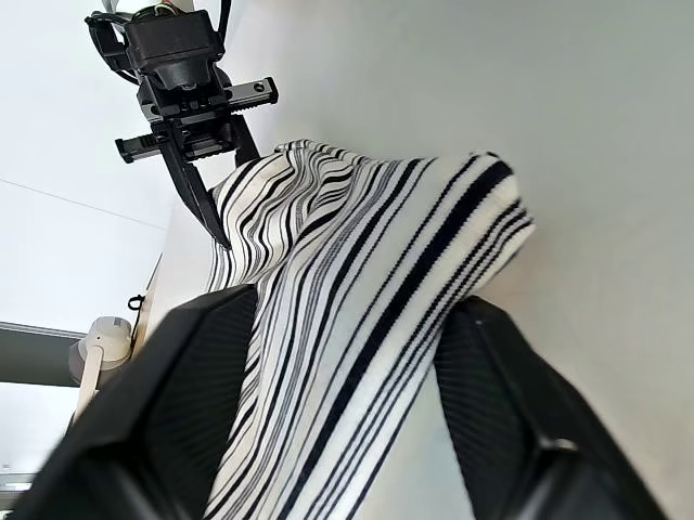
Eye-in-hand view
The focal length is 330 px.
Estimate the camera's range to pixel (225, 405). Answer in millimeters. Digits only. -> 75
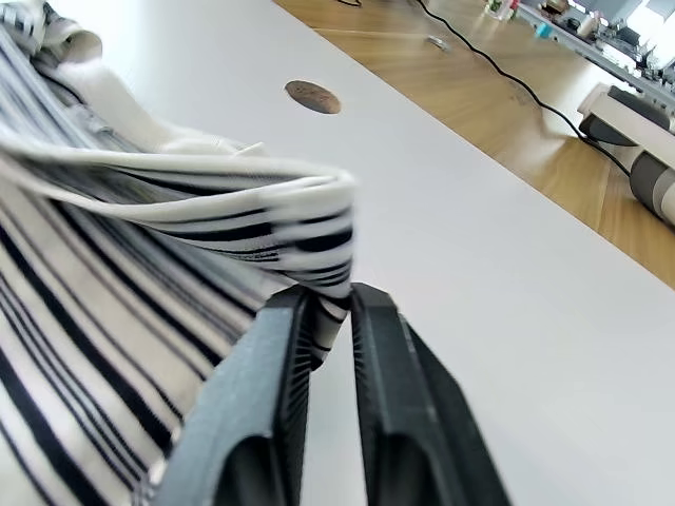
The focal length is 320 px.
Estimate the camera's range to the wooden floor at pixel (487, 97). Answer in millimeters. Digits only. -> 473
